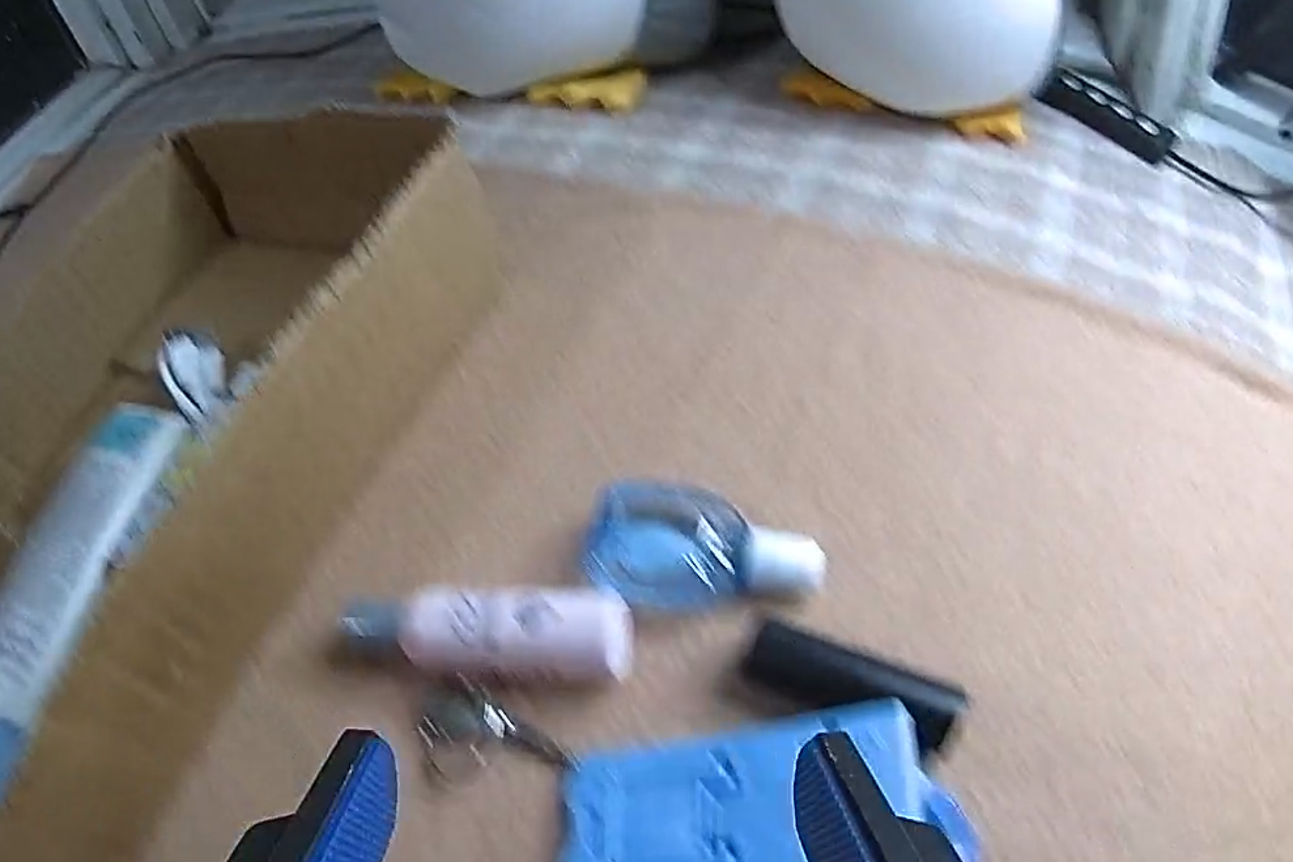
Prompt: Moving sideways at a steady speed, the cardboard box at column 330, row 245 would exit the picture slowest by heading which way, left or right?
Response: right

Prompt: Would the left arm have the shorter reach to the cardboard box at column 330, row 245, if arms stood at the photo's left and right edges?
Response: yes

